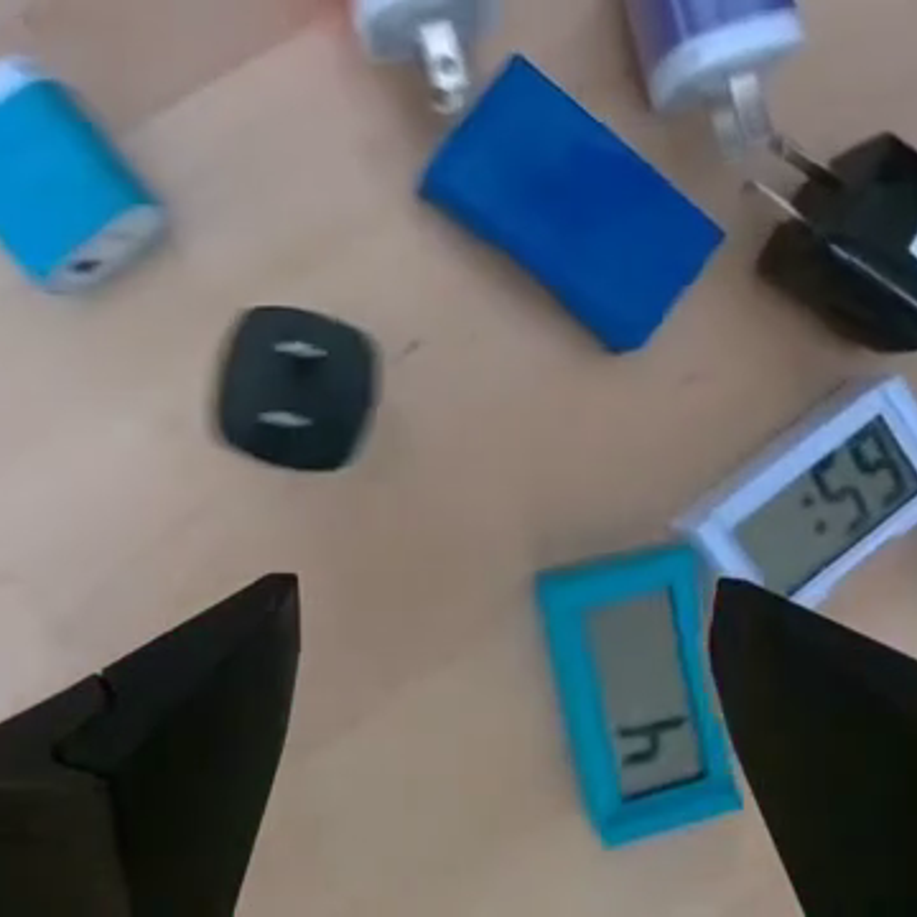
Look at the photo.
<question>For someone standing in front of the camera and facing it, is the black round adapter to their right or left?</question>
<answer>right</answer>
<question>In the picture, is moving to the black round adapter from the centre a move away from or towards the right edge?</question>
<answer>away from</answer>
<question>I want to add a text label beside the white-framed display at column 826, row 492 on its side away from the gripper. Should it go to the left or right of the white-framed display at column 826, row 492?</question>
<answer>right</answer>
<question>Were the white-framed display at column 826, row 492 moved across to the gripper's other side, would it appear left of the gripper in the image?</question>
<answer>yes</answer>
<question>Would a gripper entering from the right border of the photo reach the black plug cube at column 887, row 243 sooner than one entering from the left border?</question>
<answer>yes</answer>
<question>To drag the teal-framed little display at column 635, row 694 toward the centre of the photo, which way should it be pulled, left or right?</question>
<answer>left</answer>
